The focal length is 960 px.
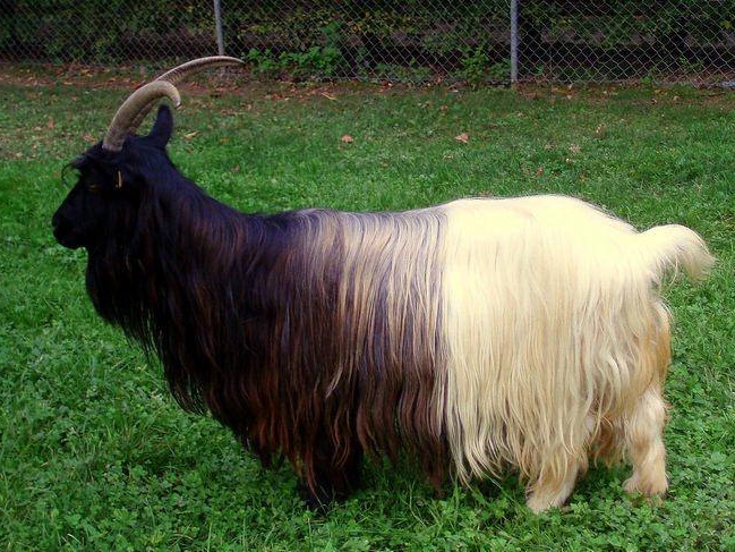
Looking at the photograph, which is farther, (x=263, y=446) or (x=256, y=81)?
(x=256, y=81)

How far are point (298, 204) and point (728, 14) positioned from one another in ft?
20.2

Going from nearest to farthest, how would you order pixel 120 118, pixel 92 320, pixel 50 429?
pixel 120 118 < pixel 50 429 < pixel 92 320

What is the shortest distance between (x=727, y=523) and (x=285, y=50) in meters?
9.67

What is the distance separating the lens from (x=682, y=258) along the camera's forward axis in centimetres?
329

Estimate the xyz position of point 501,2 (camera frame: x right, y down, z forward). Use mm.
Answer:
(1537, -3139, 10988)

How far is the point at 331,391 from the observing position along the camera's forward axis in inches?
132

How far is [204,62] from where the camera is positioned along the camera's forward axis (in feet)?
11.2

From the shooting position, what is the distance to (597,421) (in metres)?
3.30

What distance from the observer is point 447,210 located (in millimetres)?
3465

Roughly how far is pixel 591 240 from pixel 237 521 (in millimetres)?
1638

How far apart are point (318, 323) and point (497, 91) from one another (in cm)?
763

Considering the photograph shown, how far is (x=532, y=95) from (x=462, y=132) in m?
1.65

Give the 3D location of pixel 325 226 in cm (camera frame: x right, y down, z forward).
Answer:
(-15, -18, 343)

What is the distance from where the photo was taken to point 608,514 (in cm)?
341

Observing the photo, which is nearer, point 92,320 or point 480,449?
point 480,449

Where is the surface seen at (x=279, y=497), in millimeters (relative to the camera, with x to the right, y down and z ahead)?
(-339, 848, 3681)

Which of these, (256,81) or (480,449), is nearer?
(480,449)

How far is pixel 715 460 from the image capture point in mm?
3681

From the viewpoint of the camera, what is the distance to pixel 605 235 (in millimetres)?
3249

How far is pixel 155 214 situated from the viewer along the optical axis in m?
3.20

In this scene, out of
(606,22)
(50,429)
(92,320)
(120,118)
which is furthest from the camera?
(606,22)

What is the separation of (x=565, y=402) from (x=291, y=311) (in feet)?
3.26
